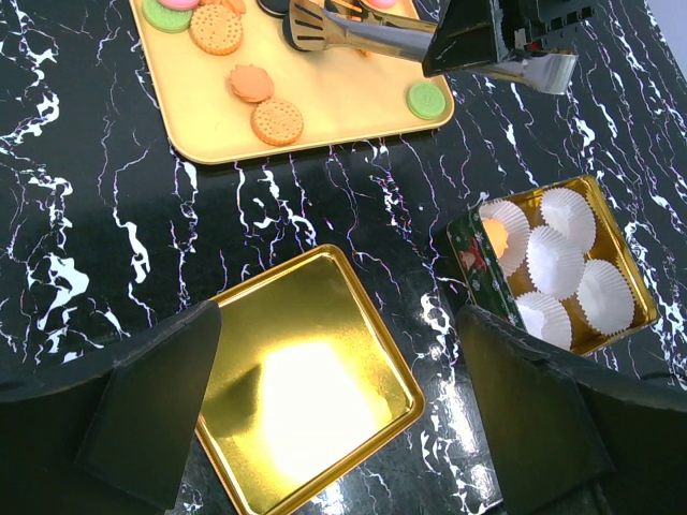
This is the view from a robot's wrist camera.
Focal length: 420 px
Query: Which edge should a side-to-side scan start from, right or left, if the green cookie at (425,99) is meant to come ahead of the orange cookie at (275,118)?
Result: right
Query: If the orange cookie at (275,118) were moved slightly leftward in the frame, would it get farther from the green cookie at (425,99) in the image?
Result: yes
